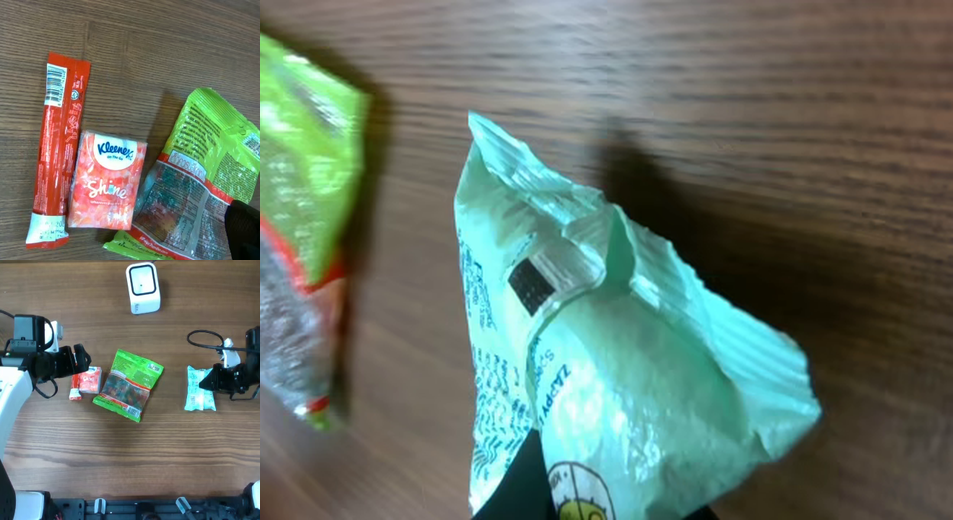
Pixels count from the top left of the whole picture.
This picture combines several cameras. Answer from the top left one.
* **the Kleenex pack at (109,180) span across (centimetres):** 5.2
